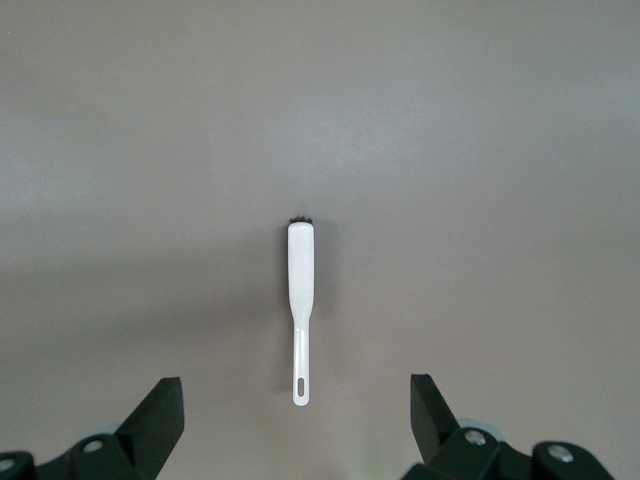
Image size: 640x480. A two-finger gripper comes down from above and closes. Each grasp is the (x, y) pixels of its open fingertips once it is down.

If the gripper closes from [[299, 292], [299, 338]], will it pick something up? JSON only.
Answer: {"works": false, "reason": "too_narrow"}

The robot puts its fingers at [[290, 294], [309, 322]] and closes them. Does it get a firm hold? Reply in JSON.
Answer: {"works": false, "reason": "too_narrow"}

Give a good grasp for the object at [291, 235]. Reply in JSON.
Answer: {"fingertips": [[284, 306], [316, 306]]}

